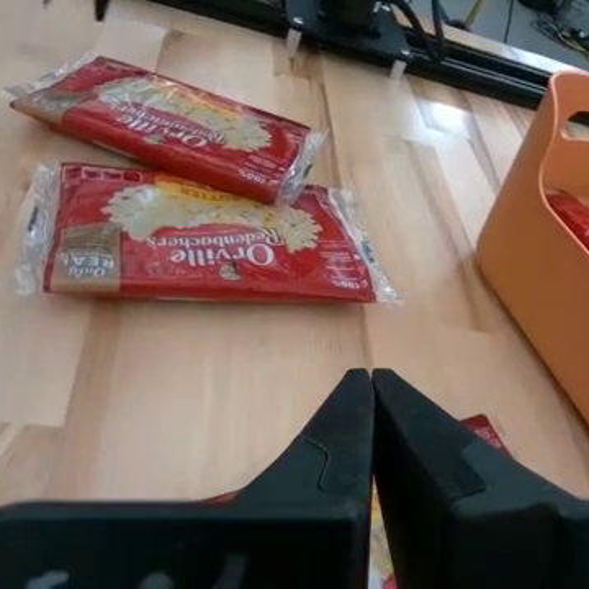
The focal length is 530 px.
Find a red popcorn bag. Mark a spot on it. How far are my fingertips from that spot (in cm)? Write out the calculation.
Where the fingertips would meet: pixel (377, 388), depth ≈ 10.9 cm
Red popcorn bag: pixel (200, 136), depth ≈ 31.4 cm
Ahead = object depth - fingertip depth = 31.4 - 10.9 = 20.5 cm
Right of the fingertips ≈ -8.5 cm
Down from the fingertips ≈ -11.4 cm
Straight-line distance = sqrt(ahead^2 + right^2 + down^2) = sqrt(20.5^2 + (-8.5)^2 + (-11.4)^2) = 24.9 cm
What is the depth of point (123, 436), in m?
0.21
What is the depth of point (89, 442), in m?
0.20
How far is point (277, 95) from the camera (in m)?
0.42
